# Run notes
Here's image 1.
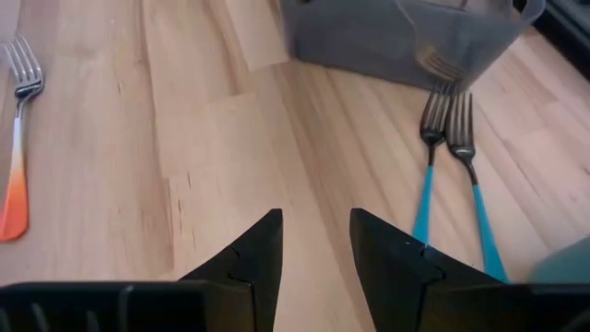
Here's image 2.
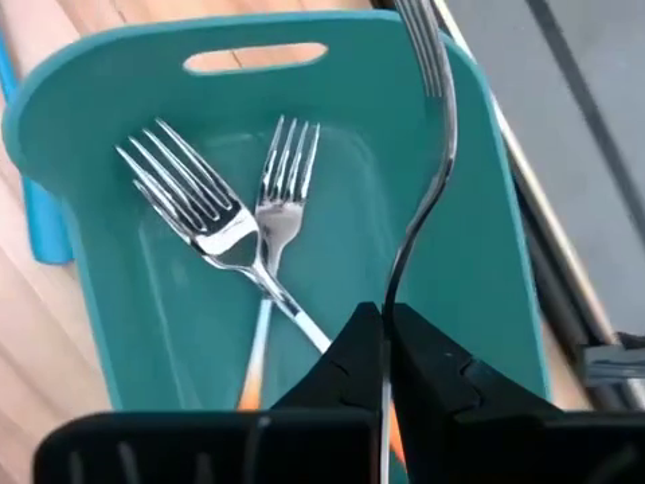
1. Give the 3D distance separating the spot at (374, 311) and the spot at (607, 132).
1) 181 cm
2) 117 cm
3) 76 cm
2
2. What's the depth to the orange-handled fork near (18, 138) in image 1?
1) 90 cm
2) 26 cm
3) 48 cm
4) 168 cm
2
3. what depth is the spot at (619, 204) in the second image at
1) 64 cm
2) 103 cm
2
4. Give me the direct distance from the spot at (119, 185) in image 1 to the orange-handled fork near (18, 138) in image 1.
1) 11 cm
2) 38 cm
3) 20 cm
1
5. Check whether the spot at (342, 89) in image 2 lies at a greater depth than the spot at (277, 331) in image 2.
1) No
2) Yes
1
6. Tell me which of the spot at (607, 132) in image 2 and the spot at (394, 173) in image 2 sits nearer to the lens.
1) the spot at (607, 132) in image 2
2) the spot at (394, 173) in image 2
2
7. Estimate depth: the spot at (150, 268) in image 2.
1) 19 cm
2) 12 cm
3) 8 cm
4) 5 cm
1
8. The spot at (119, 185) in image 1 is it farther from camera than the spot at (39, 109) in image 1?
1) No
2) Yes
1
